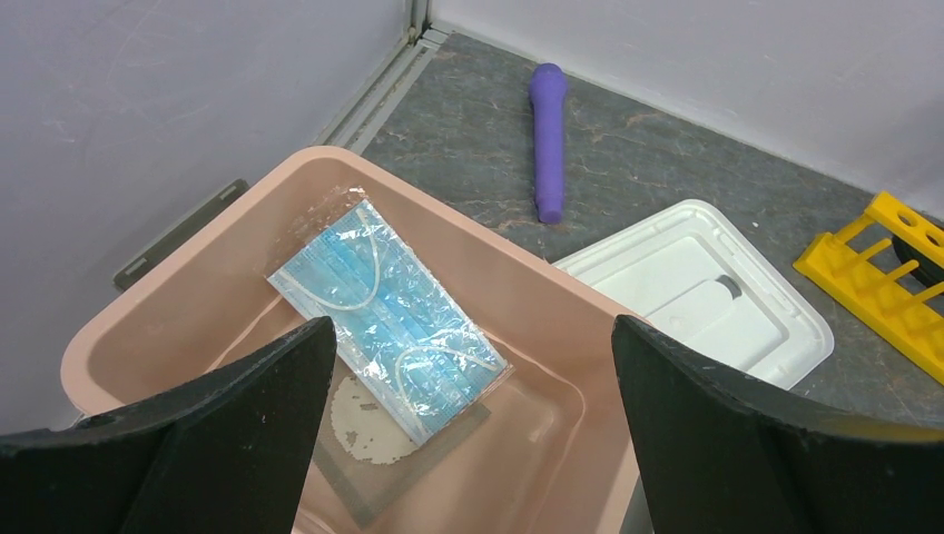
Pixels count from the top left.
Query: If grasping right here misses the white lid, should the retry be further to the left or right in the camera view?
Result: right
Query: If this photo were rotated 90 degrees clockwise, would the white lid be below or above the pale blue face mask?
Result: below
